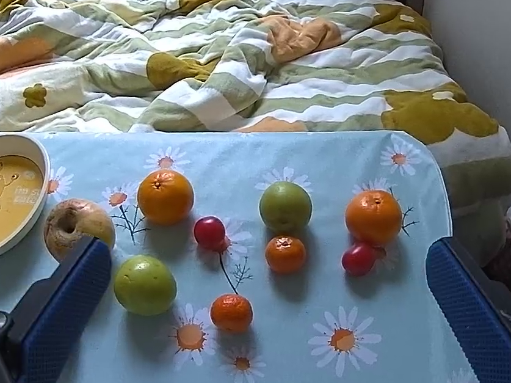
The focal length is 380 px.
Work out how far the wrinkled brown apple at pixel x=76, y=218 is from the camera's viewpoint.
The depth is 12.1 inches.
How wide is the green apple at pixel x=283, y=207 from the gripper's point of view?
I'd put it at 2.0 inches.
How far is the green apple at pixel x=283, y=207 from me, looking through this camera?
Around 13.7 inches.
